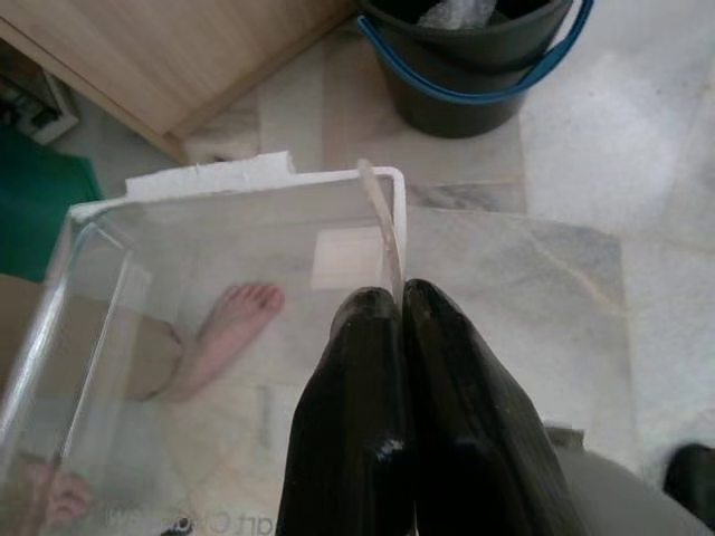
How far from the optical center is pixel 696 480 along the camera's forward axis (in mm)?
554

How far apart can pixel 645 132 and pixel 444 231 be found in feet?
1.099

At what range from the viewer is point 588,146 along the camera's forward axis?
69.1 centimetres

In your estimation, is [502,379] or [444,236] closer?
[502,379]

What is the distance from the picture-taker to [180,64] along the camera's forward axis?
65.9cm

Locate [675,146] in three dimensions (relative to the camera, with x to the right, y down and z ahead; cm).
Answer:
(46.2, -17.6, 67.1)

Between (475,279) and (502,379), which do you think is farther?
(475,279)

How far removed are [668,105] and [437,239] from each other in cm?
40.3

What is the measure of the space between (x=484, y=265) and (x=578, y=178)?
0.194m

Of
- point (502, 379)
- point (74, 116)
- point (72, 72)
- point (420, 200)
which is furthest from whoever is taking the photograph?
point (74, 116)

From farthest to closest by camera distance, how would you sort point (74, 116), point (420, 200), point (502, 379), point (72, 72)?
point (74, 116) > point (420, 200) > point (72, 72) > point (502, 379)

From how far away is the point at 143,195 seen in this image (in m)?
0.141

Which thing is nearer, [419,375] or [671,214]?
[419,375]

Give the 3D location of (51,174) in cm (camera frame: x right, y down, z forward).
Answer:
(-57.1, -16.9, 83.7)

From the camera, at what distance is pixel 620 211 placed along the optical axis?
0.659 metres

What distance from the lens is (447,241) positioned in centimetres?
69.4

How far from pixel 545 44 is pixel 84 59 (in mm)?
565

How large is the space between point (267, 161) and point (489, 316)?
0.574m

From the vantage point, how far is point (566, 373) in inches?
24.46

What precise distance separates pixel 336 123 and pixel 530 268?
0.414 m

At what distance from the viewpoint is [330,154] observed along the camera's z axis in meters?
0.799

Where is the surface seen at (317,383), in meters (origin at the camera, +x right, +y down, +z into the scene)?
(-0.006, 0.017, 0.066)

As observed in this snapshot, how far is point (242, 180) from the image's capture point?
0.135 metres
